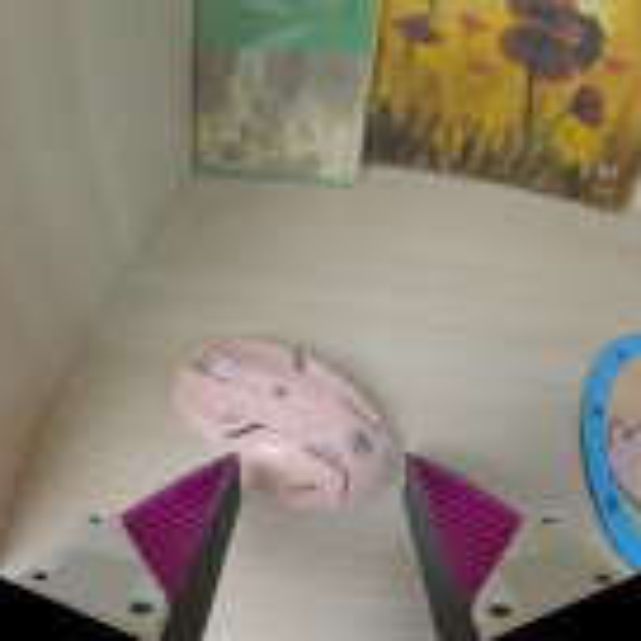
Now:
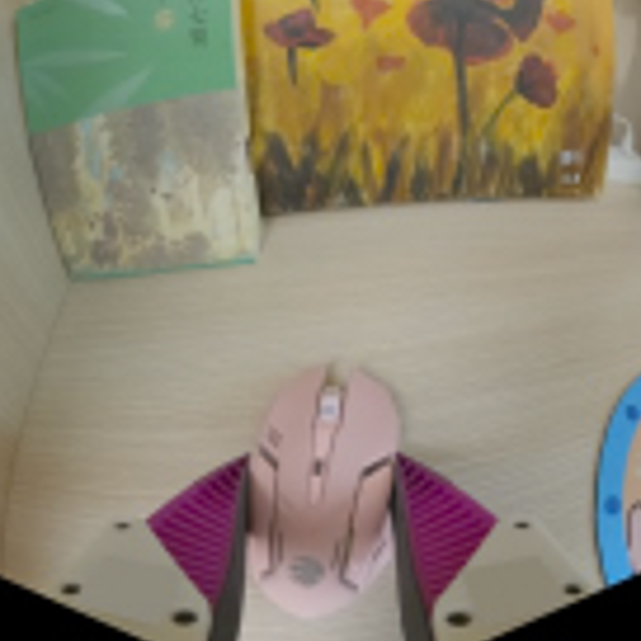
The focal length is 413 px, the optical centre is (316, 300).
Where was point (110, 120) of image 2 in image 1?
[270, 54]
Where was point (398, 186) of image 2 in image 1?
[469, 161]
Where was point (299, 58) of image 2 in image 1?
[414, 49]
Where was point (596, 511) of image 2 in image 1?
[583, 409]
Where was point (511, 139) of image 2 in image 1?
[561, 146]
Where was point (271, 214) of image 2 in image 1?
[369, 159]
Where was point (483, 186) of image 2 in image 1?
[534, 178]
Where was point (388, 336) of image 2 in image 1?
[444, 253]
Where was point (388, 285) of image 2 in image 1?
[450, 223]
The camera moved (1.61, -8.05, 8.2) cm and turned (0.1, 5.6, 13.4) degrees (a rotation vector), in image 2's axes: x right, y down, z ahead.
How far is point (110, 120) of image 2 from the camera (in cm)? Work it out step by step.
Same point in image 1: (270, 54)
Lens distortion: too large to triangulate
Depth ≈ 23.8 cm
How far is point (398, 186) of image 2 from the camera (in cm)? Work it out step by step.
Same point in image 1: (469, 161)
Lens distortion: too large to triangulate
Depth ≈ 32.7 cm
